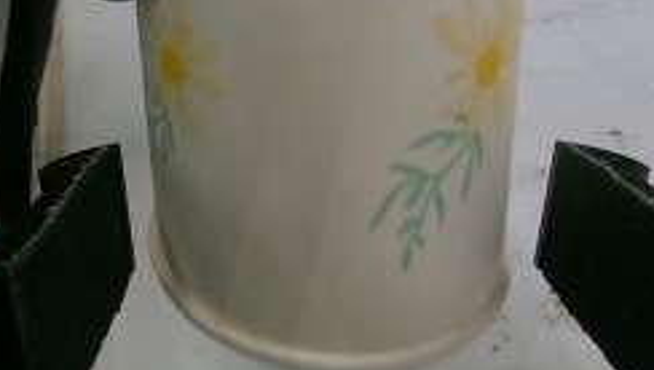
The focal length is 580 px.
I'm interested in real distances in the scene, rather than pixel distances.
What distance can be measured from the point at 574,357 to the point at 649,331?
0.13 metres

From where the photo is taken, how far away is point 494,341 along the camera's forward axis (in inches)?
8.06

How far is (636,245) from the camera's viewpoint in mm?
85

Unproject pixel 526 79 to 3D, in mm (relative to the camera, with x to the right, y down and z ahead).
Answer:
(107, -57, 325)

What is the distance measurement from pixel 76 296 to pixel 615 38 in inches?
14.00

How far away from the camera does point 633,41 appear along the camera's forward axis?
0.35m

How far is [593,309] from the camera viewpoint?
9.5cm

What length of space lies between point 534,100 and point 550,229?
0.714 ft

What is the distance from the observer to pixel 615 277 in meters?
0.09

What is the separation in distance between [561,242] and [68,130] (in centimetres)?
26.5

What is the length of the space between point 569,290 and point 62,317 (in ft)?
0.27

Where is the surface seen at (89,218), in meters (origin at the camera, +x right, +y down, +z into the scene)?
(-0.038, 0.005, 0.090)

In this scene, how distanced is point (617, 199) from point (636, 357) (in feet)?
0.08

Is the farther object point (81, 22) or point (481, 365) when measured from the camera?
point (81, 22)

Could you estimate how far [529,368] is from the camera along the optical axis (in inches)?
7.76

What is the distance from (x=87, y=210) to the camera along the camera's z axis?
3.51 inches

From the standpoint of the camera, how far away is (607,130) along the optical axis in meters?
0.29

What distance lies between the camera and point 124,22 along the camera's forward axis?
0.38 m

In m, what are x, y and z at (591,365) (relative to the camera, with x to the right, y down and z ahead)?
(0.088, 0.061, 0.198)
